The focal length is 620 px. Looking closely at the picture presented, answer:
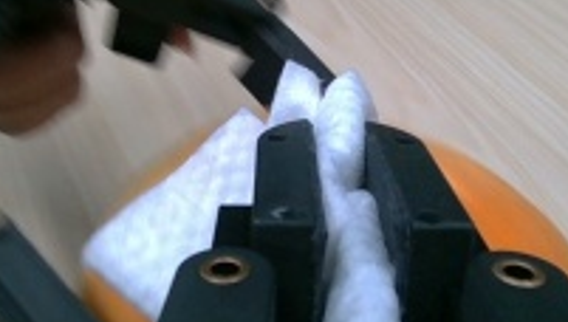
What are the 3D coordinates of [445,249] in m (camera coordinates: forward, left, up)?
(0.075, -0.019, -0.011)

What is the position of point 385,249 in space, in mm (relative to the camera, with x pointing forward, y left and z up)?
(88, -14, -13)

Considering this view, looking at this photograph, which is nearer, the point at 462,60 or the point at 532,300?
the point at 532,300

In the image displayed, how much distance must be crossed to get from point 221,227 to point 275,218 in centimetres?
1.6

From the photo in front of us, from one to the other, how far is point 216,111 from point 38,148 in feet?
0.30

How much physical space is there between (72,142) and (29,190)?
33mm

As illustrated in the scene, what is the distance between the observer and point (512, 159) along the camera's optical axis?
0.29 metres

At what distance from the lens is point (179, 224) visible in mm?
102

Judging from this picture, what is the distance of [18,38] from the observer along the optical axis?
167mm

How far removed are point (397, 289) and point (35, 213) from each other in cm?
23.1

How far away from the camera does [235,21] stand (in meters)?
0.16

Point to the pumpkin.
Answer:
[507, 199]

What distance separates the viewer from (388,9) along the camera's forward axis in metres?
0.38

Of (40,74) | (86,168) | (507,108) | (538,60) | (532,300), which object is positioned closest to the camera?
(532,300)

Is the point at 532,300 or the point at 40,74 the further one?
the point at 40,74

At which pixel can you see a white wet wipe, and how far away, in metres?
(340, 269), 0.086 metres

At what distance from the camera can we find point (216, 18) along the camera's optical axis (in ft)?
0.54

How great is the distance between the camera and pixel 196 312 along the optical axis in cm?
6.3

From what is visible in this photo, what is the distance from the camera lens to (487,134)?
1.004 ft
